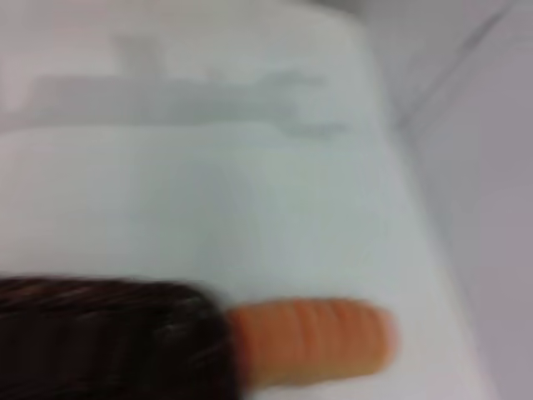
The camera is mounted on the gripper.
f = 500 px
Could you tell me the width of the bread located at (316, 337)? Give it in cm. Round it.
I'd say 6 centimeters.

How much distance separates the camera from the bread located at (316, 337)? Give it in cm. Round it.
Estimated at 35 centimeters.

